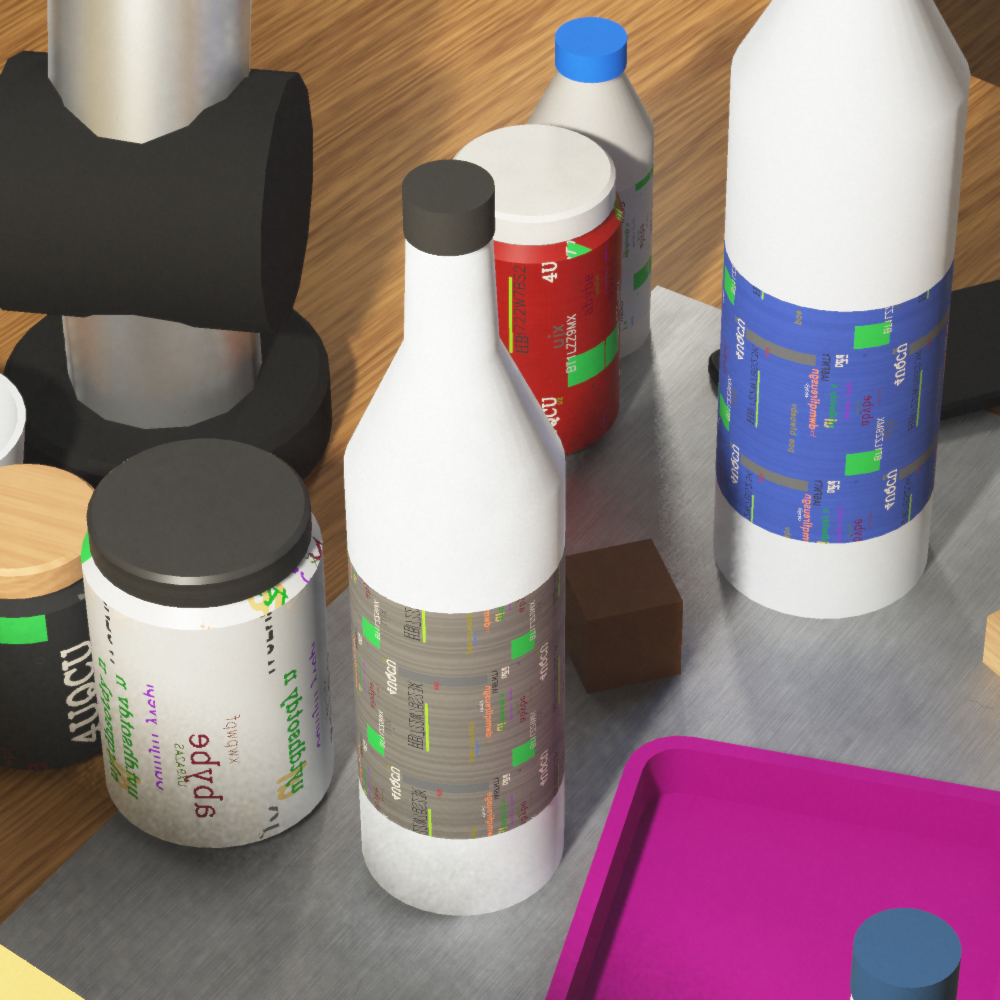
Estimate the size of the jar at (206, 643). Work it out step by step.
Real span ~ 15.3 cm
Opposite edges: (195, 439), (218, 847)
Span in pixels = sqrt((218 - 195)**2 + (847 - 439)**2) = 409 px
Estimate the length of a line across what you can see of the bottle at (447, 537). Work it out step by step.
Real span ~ 7.5 cm
Opposite edges: (347, 537), (564, 537)
Span in pixels = 564 - 347 = 217 px
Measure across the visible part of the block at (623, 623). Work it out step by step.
Real span ~ 5.5 cm
Opposite edges: (608, 547), (636, 683)
Span in pixels = sqrt((636 - 608)**2 + (683 - 547)**2) = 139 px
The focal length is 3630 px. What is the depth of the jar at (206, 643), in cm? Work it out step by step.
Depth = focal length * real span / span in pixels = 3630 * 15.3 / 409 = 135.8 cm
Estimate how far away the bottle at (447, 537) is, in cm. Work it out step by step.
Depth = focal length * real span / span in pixels = 3630 * 7.5 / 217 = 125.5 cm
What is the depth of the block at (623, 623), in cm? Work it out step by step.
Depth = focal length * real span / span in pixels = 3630 * 5.5 / 139 = 143.6 cm
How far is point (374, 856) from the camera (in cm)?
134.0
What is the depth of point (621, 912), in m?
1.330
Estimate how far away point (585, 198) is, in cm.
145.7
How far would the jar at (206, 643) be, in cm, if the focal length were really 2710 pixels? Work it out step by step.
Depth = focal length * real span / span in pixels = 2710 * 15.3 / 409 = 101.4 cm
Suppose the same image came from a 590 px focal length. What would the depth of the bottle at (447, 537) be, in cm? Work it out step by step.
Depth = focal length * real span / span in pixels = 590 * 7.5 / 217 = 20.4 cm
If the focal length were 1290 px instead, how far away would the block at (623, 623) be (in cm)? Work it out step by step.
Depth = focal length * real span / span in pixels = 1290 * 5.5 / 139 = 51.0 cm
